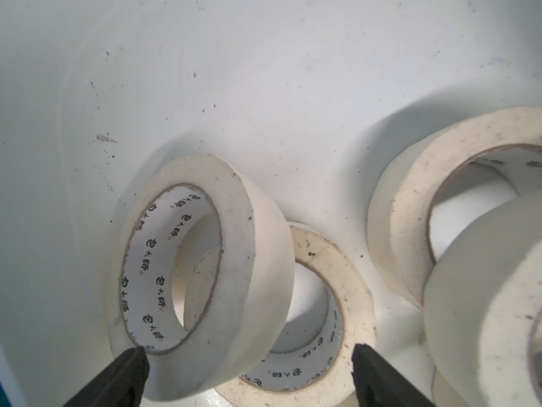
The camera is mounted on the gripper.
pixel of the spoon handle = Spoon handle not visible
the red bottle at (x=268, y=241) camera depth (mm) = Not in this picture
the spot at pixel (x=6, y=132) camera depth (mm) = 122
pixel of the tilted roll = (x=238, y=247)
